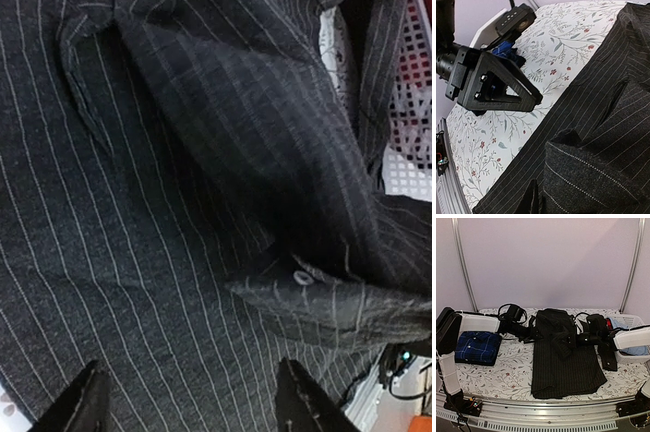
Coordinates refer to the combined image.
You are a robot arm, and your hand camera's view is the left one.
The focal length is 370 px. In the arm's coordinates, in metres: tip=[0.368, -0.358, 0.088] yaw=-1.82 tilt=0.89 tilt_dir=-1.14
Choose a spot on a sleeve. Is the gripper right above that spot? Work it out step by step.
Sleeve: pixel (283, 182)
Going straight down, the gripper lands at: (72, 318)
Error right in the image ≈ 0.077 m
Error up in the image ≈ 0.059 m
Image right, in the arm's axes = (cos(yaw), sin(yaw)) = (cos(-1.82), sin(-1.82)) = (-0.247, -0.969)
Image up, in the arm's axes = (-sin(yaw), cos(yaw)) = (0.969, -0.247)
Move = error right * image right + error up * image up = 0.077 * (-0.247, -0.969) + 0.059 * (0.969, -0.247) = (0.038, -0.089) m
Goal = tip + move = (0.368, -0.358) + (0.038, -0.089) = (0.406, -0.447) m
Length of the move = sqrt(0.038^2 + (-0.089)^2) = 0.097 m
Lined up (within 0.02 m)? 0.097 >= 0.02, so no
